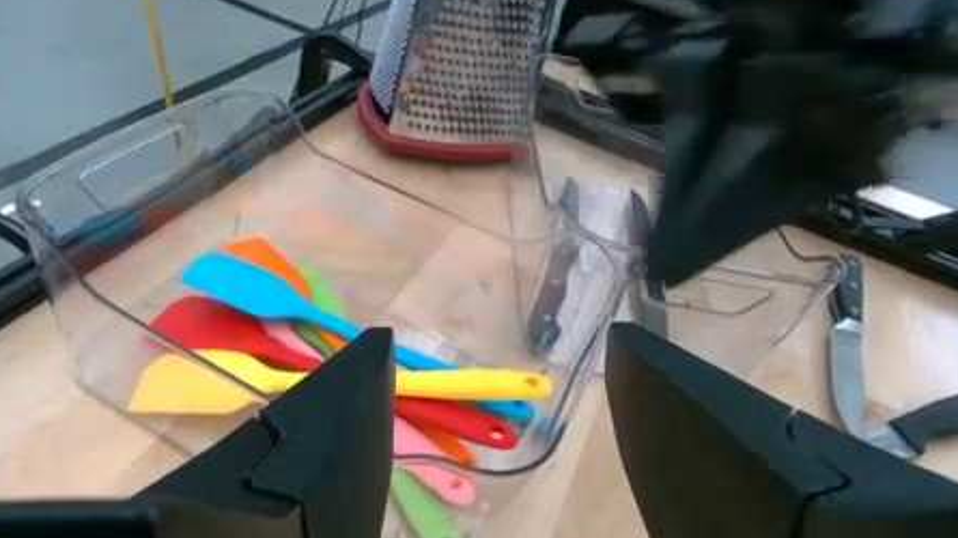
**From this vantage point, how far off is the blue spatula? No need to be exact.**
Depth: 16 inches.

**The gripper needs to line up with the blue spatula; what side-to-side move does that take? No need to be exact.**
5 inches left to line up with the blue spatula.

